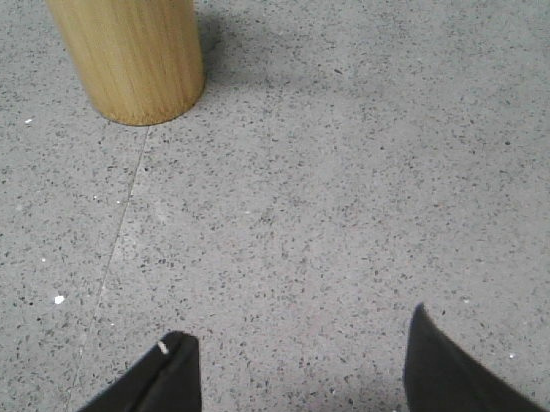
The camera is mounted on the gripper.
Input: How far does the arm still need to advance before the fingertips are even with the cylinder?
Output: 19.6 cm
Input: Report the cylinder's offset above or below the gripper's aim line in the tool frame.
Output: 6.4 cm up
Input: Work out how far left or right the cylinder is from the claw.
Output: 9.2 cm left
